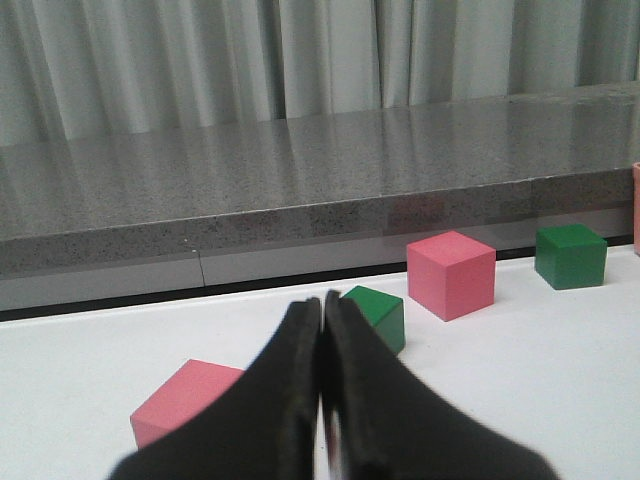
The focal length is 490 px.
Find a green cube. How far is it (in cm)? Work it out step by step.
Position in the image: (570, 252)
Opposite edges: (571, 225), (571, 288)
Size in pixels = 288 - 225 = 63 px
Actual size: about 6.6 cm
Depth = focal length * actual size / size in pixels = 490 * 6.6 / 63 = 51.3 cm
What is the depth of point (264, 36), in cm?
105.1
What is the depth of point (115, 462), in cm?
34.9
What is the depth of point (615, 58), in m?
1.14
